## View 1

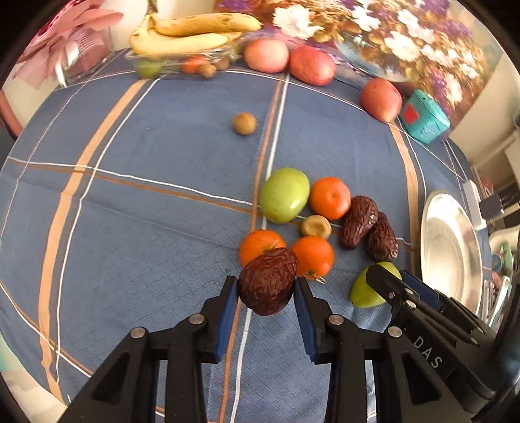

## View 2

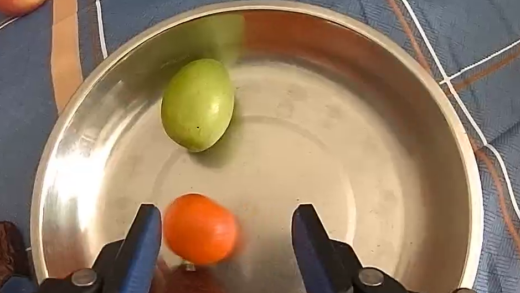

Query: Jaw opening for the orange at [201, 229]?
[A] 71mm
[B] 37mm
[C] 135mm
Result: B
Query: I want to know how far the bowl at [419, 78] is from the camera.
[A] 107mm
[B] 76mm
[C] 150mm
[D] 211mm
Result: C
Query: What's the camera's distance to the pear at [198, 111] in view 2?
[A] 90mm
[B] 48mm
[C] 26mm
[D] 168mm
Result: D
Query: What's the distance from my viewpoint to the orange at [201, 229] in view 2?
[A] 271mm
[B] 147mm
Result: B
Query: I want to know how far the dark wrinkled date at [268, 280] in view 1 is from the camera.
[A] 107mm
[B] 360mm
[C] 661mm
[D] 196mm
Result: A
